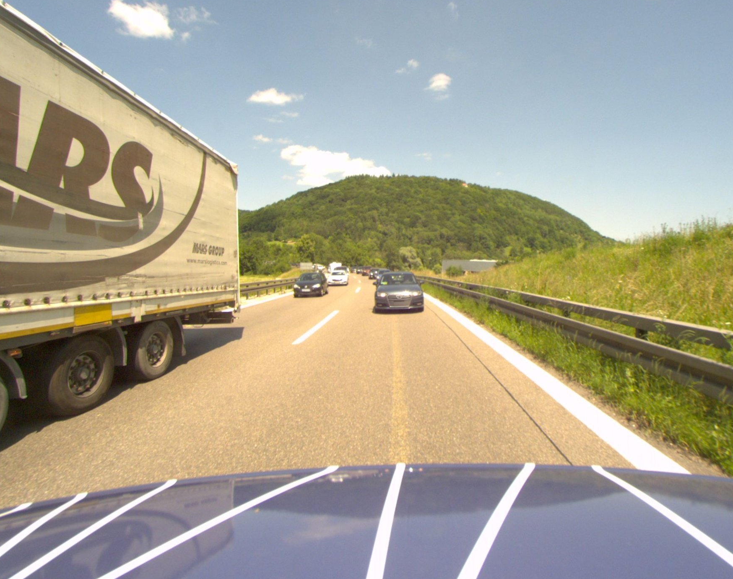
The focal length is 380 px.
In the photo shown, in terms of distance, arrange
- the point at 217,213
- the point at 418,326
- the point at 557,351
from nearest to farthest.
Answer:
1. the point at 557,351
2. the point at 217,213
3. the point at 418,326

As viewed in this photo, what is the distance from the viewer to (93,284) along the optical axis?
469 cm

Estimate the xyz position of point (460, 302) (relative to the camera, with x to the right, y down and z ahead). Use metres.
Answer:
(3.68, 0.51, 14.32)

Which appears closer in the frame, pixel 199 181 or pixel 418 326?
pixel 199 181

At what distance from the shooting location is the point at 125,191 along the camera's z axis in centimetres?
520

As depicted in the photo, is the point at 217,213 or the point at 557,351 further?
the point at 217,213

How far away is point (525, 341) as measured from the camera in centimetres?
688

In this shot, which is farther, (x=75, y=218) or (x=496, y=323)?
(x=496, y=323)

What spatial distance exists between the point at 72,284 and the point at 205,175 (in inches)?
141

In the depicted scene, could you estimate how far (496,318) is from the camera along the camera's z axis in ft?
29.9

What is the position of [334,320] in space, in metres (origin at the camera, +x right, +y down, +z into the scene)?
(-0.95, 0.99, 12.75)

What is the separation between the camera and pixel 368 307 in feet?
52.7

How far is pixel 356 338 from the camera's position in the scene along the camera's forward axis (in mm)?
9154

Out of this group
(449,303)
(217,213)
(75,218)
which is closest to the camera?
(75,218)

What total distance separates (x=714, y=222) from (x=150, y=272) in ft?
44.3

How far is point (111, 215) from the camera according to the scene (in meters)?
4.99

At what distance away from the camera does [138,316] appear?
550 centimetres

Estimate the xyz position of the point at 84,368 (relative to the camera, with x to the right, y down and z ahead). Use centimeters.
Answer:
(-318, 89, 474)

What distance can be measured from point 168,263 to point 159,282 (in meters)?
0.38

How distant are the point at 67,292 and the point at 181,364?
265 cm

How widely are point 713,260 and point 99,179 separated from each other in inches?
488

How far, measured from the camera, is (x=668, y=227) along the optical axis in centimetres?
1114

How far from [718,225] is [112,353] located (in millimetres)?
14269
